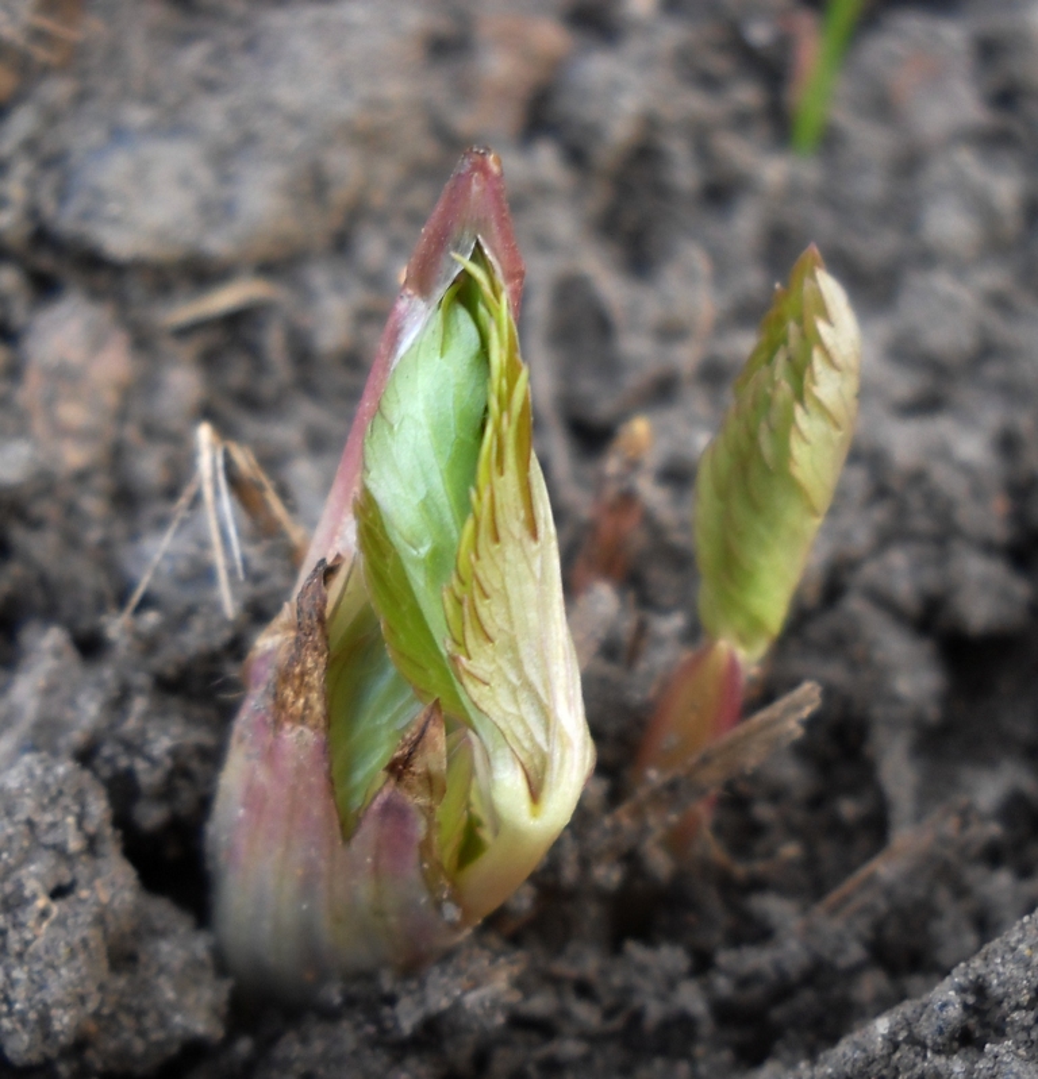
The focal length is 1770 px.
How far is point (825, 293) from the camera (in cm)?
11.5
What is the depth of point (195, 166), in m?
0.171
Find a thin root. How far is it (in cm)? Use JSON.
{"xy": [703, 774], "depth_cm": 13.1}
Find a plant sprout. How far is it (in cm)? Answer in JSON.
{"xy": [411, 650], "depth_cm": 10.9}
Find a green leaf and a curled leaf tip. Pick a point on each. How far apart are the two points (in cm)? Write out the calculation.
Green leaf: pixel (514, 574), depth ≈ 10.5 cm
Curled leaf tip: pixel (776, 459), depth ≈ 11.9 cm
Gap in the image plane ≈ 1.9 cm
Depth gap = 11.9 - 10.5 = 1.4 cm
Total distance = √(gap in the image plane² + depth gap²) = √(1.9² + 1.4²) = 2.4 cm
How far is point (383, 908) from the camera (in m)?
0.116
